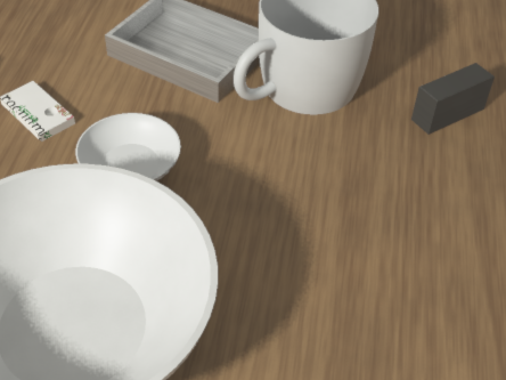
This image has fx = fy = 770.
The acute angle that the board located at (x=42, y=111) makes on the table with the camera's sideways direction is 47°.
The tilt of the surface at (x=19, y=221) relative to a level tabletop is 50°.
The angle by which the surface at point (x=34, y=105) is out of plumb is 90°.
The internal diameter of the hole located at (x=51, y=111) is 1 cm.
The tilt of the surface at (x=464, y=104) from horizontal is 90°.
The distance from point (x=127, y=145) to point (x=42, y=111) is 8 cm.
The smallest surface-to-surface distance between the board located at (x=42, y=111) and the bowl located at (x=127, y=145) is 4 cm.
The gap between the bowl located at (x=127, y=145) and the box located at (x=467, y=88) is 20 cm.
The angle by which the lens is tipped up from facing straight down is 43°.
